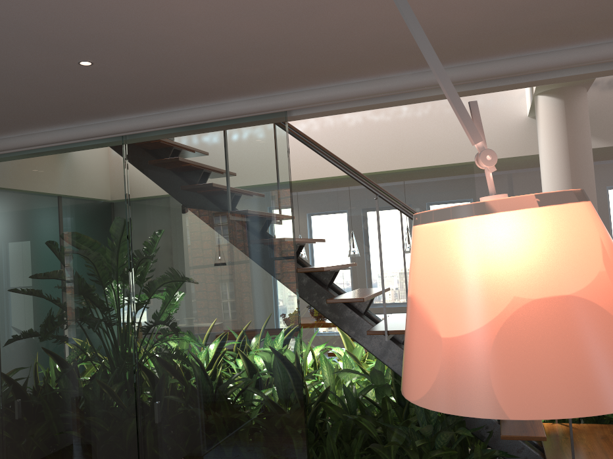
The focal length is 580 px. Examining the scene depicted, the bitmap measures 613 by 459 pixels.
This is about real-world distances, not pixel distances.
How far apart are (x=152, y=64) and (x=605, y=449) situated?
2.76 metres

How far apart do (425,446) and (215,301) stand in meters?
1.25

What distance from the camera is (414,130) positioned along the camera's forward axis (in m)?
4.94

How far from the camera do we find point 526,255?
2.16 feet

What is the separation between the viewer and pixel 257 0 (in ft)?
5.71

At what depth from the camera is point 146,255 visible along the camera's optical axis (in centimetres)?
303

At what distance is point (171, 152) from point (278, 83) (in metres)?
0.76

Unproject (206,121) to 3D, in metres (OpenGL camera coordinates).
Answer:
(-0.50, 0.54, -2.90)

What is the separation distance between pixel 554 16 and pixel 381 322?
180 cm

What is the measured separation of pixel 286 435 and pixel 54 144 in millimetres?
1977

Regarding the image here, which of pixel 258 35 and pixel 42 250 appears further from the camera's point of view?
pixel 42 250

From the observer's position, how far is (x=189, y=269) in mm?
2950

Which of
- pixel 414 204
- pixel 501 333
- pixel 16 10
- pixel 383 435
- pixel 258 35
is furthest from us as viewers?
pixel 414 204

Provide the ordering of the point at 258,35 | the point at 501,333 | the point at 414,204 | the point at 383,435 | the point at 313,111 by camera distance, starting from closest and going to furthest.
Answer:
1. the point at 501,333
2. the point at 258,35
3. the point at 313,111
4. the point at 383,435
5. the point at 414,204

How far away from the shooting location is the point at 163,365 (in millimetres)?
2980

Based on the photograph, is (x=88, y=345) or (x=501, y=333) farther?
(x=88, y=345)

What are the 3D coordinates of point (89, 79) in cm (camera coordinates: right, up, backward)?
(-88, 61, -235)

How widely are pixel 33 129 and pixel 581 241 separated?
10.0 feet

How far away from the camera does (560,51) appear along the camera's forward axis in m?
2.36

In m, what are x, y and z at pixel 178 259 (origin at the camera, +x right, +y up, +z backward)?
(-0.65, -0.15, -2.97)

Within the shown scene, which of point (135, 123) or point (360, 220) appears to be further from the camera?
point (360, 220)

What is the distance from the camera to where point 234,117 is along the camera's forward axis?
9.38 ft

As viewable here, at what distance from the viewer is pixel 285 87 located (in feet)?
8.64
